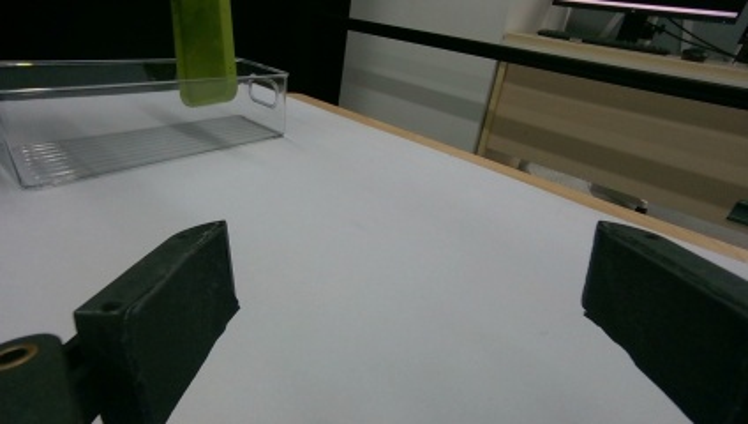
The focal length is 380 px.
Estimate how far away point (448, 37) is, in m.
1.161
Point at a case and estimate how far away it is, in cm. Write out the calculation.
Location: (205, 52)
Opposite edges: (174, 54), (232, 49)
Apparent size = sqrt((232 - 174)**2 + (54 - 49)**2) = 58 px
Real size ~ 6.3 cm
Depth = focal length * real size / apparent size = 380 * 6.3 / 58 = 41.3 cm
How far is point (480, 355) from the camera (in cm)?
20.4
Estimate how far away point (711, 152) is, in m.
1.098
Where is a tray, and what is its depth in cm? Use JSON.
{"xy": [133, 142], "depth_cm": 34.8}
